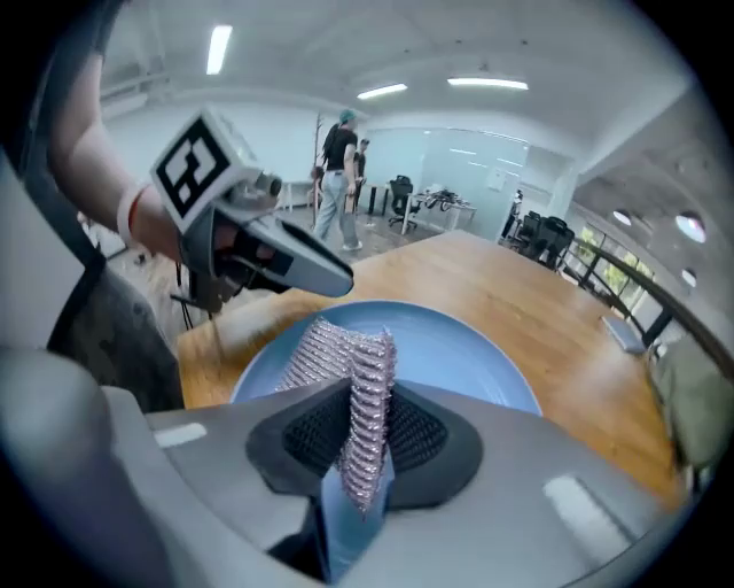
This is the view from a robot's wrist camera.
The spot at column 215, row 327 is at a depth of 17.5cm.
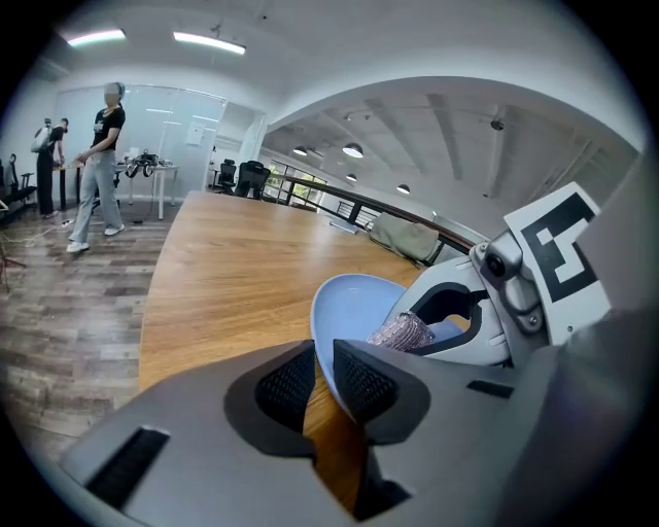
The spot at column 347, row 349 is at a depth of 9.3cm.
